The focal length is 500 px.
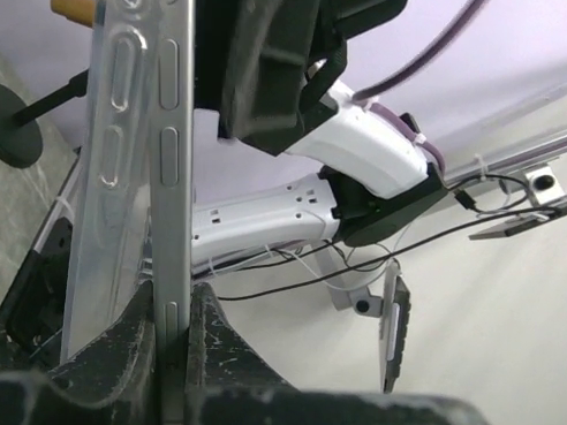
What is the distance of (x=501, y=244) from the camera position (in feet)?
3.873

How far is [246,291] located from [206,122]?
34.9 cm

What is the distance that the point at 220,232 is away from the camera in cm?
51.9

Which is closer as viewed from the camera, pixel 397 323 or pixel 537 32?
pixel 397 323

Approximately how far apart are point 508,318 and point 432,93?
73.4 cm

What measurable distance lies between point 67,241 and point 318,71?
40.5 centimetres

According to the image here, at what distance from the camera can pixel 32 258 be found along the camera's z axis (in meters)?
0.528

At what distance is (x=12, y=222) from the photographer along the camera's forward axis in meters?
0.520

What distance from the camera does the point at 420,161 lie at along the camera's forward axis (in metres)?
0.489

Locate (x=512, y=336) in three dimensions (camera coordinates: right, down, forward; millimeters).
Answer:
(573, 319, 1357)

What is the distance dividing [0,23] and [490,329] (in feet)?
4.159

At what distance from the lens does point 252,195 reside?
0.542m

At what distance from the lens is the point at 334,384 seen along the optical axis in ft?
4.470

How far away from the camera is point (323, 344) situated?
1.269 meters

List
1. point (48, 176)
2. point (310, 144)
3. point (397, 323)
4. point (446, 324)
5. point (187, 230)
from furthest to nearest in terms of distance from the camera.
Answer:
point (446, 324) → point (397, 323) → point (48, 176) → point (310, 144) → point (187, 230)

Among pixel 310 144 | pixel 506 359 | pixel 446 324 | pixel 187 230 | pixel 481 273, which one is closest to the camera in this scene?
pixel 187 230

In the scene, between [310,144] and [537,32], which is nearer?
[310,144]

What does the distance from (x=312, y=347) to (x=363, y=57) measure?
2.495 ft

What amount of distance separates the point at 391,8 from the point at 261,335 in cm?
101.3

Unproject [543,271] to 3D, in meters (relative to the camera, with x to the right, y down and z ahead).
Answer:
(0.585, 0.137, 1.238)

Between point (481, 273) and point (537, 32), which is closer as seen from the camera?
point (537, 32)

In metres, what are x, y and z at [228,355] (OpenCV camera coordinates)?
(-0.010, 0.025, 0.087)

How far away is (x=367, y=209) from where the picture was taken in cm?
53.2
